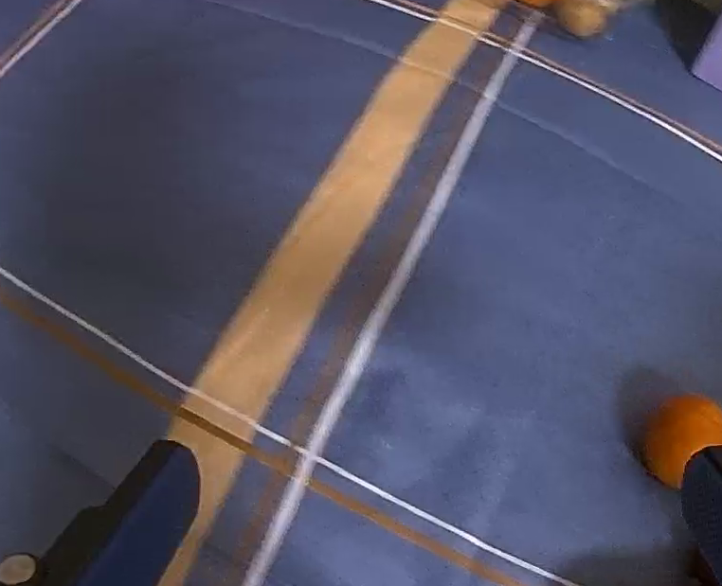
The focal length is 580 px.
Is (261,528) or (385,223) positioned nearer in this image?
(261,528)

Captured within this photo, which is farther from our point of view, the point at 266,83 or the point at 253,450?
the point at 266,83

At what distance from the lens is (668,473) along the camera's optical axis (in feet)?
0.57

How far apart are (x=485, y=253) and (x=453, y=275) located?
0.02 m

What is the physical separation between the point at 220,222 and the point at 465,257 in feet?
0.31

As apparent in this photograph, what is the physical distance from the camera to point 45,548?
0.529 feet

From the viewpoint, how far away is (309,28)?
27.3 centimetres

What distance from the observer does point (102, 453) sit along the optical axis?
17.8 cm

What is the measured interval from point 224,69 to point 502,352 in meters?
0.18

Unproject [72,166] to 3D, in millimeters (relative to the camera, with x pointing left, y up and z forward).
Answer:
(126, 53, 226)

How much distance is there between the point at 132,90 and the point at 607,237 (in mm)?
225

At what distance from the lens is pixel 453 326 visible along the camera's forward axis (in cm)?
20.8

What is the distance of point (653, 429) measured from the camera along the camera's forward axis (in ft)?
0.59

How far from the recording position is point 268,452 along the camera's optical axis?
18.4 cm

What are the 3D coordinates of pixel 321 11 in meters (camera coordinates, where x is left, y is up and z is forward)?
(0.024, 0.146, 0.279)

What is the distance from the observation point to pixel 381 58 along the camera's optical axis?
10.44 inches

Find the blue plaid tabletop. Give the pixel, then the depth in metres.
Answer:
(237, 178), 0.229 metres

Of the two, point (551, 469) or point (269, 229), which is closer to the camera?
point (551, 469)
